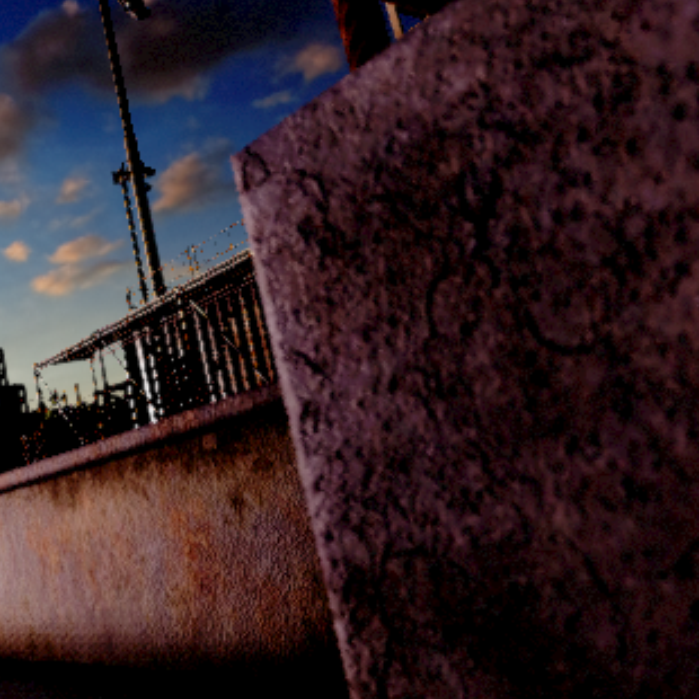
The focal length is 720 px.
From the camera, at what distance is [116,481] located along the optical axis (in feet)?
4.43

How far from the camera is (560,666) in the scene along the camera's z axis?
37 cm

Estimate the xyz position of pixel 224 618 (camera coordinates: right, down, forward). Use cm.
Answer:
(-16, 36, 115)

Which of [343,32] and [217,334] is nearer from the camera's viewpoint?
[343,32]

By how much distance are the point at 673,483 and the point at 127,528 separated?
1.16 m

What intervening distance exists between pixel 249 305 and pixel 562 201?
17156 mm

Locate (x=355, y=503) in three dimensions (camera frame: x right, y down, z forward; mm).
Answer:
(7, 90, 469)

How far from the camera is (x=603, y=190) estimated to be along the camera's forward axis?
31 cm

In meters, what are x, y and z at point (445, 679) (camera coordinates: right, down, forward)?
(0.06, 0.18, 0.43)

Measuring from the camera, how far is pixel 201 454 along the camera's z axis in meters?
1.14

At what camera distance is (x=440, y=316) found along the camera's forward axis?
0.39 metres

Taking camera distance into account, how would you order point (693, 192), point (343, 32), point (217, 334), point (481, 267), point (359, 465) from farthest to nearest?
point (217, 334) → point (343, 32) → point (359, 465) → point (481, 267) → point (693, 192)

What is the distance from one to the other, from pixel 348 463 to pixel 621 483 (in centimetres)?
19

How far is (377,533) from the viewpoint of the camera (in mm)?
458

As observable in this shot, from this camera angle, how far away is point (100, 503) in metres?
1.40

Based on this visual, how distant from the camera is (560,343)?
340mm

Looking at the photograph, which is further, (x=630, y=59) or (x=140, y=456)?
(x=140, y=456)

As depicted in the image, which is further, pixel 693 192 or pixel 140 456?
pixel 140 456

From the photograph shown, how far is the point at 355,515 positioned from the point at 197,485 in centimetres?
73

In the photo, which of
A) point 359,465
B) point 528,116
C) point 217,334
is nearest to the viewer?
point 528,116

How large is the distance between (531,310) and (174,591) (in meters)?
1.02

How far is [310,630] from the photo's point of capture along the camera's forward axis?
3.28 feet

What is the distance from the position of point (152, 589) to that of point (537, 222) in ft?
3.66
